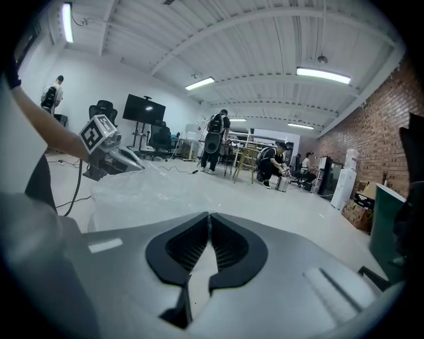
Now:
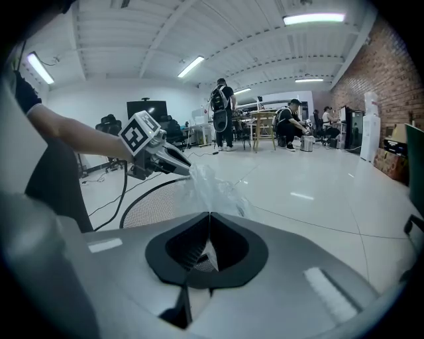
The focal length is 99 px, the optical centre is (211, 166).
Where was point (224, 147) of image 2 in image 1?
[206, 168]
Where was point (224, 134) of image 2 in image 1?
[210, 156]
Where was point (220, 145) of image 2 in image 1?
[203, 166]
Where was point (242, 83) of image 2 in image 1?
[240, 113]
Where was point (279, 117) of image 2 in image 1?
[264, 155]
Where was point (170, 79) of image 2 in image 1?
[177, 87]
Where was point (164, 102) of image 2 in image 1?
[164, 107]
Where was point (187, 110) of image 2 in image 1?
[182, 122]
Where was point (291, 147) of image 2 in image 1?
[267, 184]
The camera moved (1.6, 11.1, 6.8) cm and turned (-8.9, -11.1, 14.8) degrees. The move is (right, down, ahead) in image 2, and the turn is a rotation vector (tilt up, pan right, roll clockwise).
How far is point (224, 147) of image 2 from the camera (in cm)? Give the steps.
Match in image 1: (206, 168)
Lens distortion: small
With the camera's turn undone = (206, 168) rotated by (8.9, 11.1, -14.8) degrees = (224, 151)
Shift in y = 151 - 147 = 4 px, too small to triangulate
Depth by eye ≈ 221.5 cm
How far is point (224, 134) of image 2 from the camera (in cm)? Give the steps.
Match in image 1: (210, 156)
Lens distortion: small
With the camera's turn undone = (210, 156) rotated by (8.9, 11.1, -14.8) degrees = (225, 138)
Shift in y = 138 - 134 = 4 px, too small to triangulate
Depth by eye ≈ 207.5 cm
